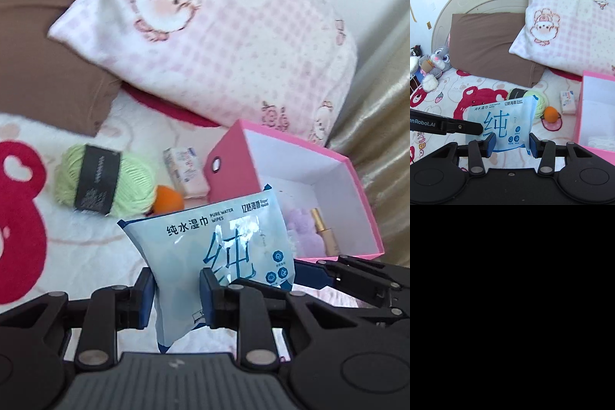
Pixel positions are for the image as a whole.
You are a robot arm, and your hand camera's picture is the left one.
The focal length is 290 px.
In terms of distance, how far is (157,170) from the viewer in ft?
1.335

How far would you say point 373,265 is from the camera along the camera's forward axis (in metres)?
0.202

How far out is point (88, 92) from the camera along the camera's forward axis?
1.169 feet

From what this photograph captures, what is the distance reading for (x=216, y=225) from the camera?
164mm

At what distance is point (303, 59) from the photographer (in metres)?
0.522

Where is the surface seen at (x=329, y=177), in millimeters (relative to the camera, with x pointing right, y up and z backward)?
(263, 58, -560)

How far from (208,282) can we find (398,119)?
0.878m

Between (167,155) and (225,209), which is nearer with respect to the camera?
(225,209)

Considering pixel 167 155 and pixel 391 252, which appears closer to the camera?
pixel 167 155

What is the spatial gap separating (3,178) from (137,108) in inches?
9.63

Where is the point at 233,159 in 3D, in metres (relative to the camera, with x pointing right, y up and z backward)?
(0.039, 0.061, -0.381)

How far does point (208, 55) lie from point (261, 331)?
43.6 cm

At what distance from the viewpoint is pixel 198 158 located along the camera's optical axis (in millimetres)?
461

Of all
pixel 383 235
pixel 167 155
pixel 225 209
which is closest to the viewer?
pixel 225 209

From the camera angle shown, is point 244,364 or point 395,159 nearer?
point 244,364

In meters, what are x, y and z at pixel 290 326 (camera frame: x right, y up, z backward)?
(0.030, -0.041, -0.088)

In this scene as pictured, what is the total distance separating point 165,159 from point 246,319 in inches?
14.32

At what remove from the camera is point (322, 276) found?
196 mm

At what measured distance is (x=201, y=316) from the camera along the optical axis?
0.482 ft

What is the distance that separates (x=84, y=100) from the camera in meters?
0.358

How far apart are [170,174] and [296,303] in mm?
346

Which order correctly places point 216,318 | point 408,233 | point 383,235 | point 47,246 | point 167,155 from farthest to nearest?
point 383,235, point 408,233, point 167,155, point 47,246, point 216,318
